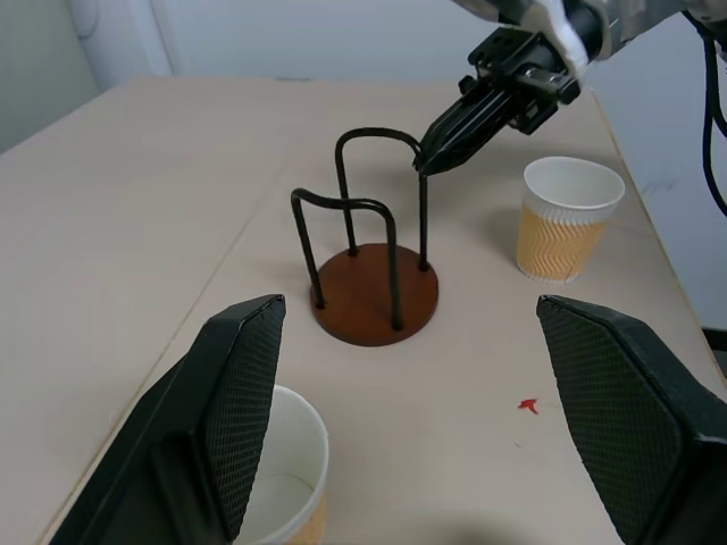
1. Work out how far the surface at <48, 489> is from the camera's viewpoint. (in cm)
26.5 centimetres
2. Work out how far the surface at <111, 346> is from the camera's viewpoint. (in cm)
33.9 centimetres
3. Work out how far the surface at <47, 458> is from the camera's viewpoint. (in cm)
27.9 centimetres
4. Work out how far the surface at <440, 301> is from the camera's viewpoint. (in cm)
35.7 centimetres
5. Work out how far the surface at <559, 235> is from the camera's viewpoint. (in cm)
33.0 centimetres
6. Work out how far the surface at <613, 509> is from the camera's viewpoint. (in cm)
7.4 centimetres
